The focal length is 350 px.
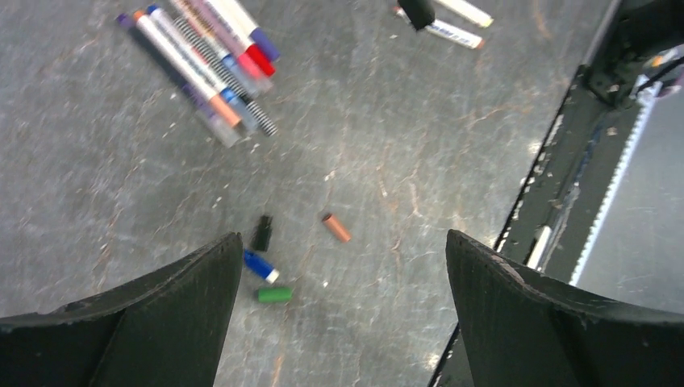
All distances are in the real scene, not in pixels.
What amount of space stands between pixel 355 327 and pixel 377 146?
7.46 inches

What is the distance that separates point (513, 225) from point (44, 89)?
48.1 centimetres

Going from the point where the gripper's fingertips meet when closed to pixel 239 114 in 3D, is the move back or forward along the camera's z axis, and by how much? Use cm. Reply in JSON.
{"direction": "forward", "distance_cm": 16.9}

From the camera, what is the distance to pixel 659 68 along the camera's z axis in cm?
48.1

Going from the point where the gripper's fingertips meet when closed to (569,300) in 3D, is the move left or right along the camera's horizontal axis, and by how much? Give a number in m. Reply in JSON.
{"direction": "right", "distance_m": 0.051}

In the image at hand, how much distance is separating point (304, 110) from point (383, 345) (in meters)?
0.26

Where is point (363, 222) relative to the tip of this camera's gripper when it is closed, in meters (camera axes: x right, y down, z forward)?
(0.018, 0.010, 0.212)

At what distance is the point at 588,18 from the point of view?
0.45 m

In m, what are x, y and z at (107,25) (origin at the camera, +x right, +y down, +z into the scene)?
(-0.206, -0.146, 0.297)

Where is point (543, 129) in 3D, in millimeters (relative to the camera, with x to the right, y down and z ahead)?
(241, -80, 426)

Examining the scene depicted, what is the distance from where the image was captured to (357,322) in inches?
14.18

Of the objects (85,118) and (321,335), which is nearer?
(85,118)

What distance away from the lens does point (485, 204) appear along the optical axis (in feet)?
1.32

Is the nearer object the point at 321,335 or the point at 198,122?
the point at 198,122

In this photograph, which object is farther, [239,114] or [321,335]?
[321,335]

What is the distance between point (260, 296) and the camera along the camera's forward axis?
1.062ft

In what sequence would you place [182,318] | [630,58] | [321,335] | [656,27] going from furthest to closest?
[630,58] → [656,27] → [321,335] → [182,318]

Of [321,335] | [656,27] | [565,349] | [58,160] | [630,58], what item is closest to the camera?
[565,349]

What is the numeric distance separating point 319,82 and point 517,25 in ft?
0.85

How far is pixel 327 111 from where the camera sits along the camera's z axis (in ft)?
1.15

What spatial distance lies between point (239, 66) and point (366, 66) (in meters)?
0.13

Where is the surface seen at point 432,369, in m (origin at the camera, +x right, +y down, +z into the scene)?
(0.095, 0.194, 0.384)

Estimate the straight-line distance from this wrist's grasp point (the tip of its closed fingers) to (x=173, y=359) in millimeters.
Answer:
78

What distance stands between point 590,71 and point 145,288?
0.54 meters

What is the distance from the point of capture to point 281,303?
1.110 feet

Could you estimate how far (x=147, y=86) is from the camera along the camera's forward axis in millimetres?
305

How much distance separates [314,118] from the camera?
0.35 meters
